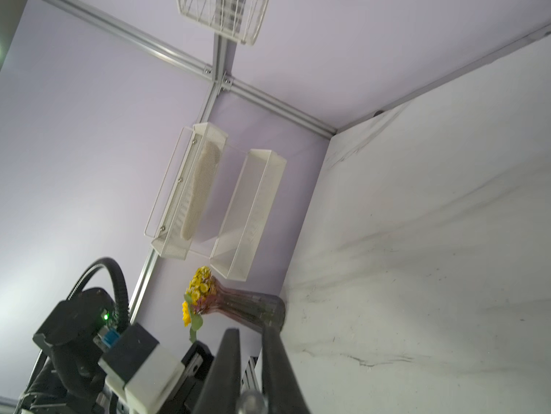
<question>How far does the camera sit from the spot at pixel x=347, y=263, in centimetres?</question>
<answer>51.0 cm</answer>
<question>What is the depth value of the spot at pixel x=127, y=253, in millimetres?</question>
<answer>671 mm</answer>
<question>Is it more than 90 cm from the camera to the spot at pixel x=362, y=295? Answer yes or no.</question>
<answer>no</answer>
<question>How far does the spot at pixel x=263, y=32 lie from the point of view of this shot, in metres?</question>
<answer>0.504 m</answer>
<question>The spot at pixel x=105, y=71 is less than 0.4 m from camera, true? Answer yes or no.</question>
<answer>no</answer>
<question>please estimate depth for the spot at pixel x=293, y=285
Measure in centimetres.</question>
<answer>70.1 cm</answer>
